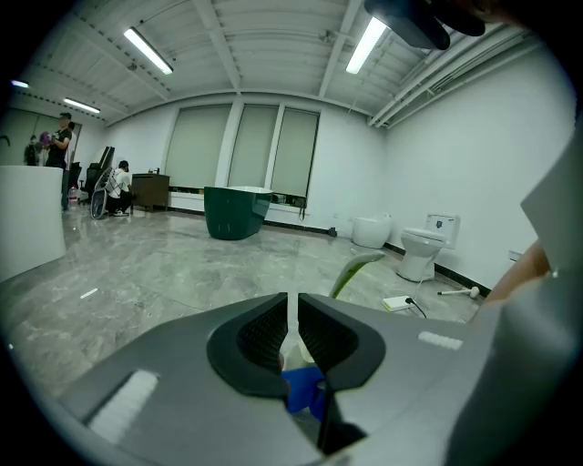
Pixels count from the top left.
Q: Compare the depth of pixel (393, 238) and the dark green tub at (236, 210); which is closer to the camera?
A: the dark green tub at (236, 210)
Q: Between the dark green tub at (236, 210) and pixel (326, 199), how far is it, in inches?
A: 73.5 in
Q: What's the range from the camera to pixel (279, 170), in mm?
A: 2591 mm
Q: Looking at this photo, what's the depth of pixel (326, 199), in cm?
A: 262.6 cm
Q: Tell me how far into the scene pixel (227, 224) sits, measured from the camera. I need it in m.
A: 1.234 m
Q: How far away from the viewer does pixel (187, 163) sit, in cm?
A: 237.5 cm
